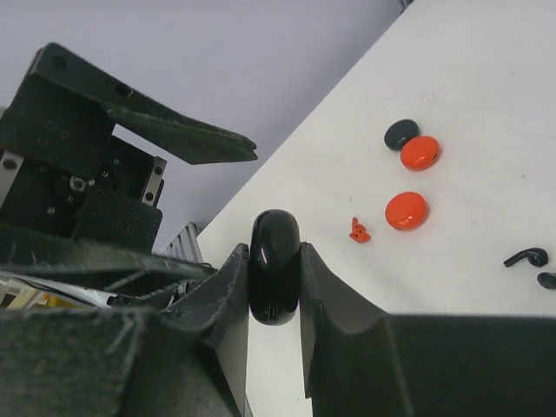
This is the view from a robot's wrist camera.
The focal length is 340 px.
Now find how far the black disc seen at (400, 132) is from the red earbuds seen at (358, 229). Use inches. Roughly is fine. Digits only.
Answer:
6
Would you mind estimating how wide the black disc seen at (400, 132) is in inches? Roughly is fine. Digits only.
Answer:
2
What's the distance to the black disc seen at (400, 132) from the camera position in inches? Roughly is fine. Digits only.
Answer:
19
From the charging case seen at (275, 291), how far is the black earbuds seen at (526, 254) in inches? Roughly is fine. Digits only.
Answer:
11
